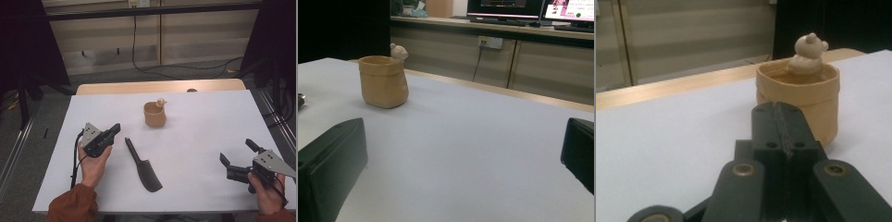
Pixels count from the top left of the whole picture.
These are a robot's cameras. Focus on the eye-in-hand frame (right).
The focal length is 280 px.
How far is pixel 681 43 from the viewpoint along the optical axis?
1.494 metres

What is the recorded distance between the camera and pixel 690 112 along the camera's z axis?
32.8cm

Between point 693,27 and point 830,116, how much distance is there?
1.370 meters

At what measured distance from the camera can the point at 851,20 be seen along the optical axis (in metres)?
1.291

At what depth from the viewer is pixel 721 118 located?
31.7cm

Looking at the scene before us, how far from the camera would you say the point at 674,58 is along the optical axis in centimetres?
150.7

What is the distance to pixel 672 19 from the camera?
55.60 inches

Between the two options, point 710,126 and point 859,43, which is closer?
point 710,126

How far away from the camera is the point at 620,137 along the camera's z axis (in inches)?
10.91

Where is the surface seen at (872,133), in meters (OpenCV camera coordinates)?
(0.141, 0.025, 0.301)

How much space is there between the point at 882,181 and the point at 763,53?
168.1cm

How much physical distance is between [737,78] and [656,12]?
106.2cm

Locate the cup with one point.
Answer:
(798,100)

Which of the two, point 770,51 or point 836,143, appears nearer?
point 836,143

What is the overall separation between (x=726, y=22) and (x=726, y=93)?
4.304 feet

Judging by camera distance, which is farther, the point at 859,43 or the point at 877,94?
the point at 859,43

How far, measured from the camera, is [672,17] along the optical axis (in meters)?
1.408

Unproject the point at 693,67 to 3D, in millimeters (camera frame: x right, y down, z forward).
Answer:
(-294, -251, 1596)
